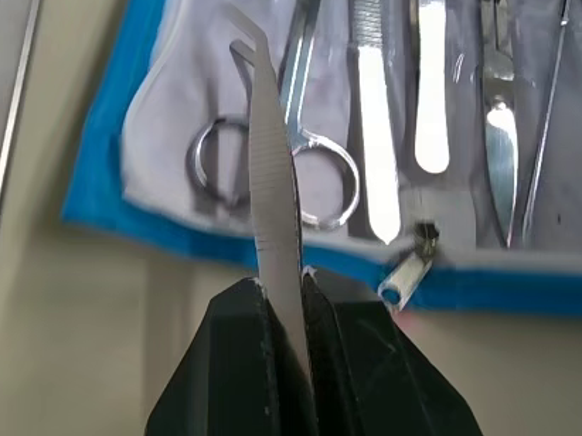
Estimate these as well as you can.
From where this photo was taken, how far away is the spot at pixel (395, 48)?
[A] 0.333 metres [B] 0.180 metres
B
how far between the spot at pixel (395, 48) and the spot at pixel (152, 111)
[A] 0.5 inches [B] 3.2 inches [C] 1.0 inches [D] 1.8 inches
B
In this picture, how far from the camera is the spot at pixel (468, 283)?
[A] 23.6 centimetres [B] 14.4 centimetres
B
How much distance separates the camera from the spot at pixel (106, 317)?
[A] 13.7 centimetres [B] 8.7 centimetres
A
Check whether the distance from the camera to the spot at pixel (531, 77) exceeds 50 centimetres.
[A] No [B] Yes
A
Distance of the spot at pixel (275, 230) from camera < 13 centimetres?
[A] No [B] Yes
B
